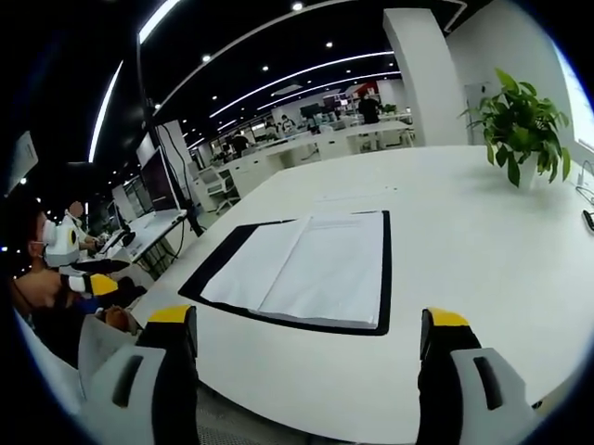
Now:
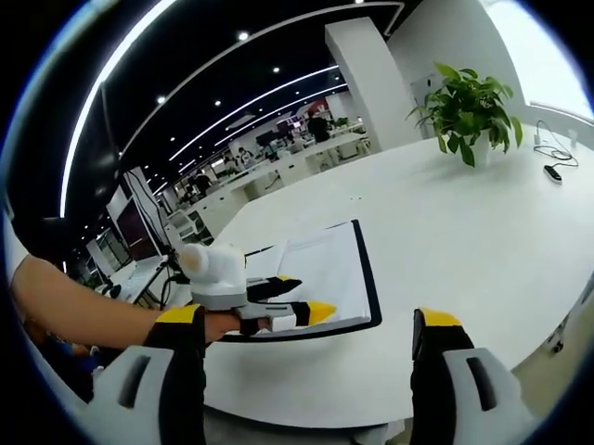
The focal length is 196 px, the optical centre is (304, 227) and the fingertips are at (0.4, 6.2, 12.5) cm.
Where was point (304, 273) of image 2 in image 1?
[321, 257]
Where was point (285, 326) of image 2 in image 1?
[286, 310]
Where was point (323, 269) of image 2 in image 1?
[341, 256]
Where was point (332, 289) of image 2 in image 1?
[344, 282]
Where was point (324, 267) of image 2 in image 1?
[342, 254]
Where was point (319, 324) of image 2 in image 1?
[321, 317]
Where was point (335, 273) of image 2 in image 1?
[352, 265]
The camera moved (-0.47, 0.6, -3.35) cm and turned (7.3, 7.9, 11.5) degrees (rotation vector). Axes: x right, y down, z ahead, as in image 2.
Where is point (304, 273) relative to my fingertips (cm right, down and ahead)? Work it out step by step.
Match in image 1: (321, 257)
Lens distortion: small
With the camera's turn undone = (321, 257) rotated by (-7.3, -7.9, -11.5) degrees = (302, 281)
Parallax in y = 281 - 273 = 8 px, too small to triangulate
Depth ~ 39.0 cm
Right of the camera ~ 0.0 cm
Down from the camera ~ 9.4 cm
Offset = (right, down, depth) - fingertips = (0.0, 9.4, 39.0) - (0.4, 6.2, 12.5) = (-0.4, 3.2, 26.5) cm
Between the fingers? no
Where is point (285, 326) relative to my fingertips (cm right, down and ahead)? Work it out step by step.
Match in image 1: (286, 310)
Lens distortion: too large to triangulate
Depth ~ 23.0 cm
Right of the camera ~ -2.5 cm
Down from the camera ~ 12.8 cm
Offset = (right, down, depth) - fingertips = (-2.5, 12.8, 23.0) - (0.4, 6.2, 12.5) = (-2.9, 6.6, 10.5) cm
Between the fingers? no
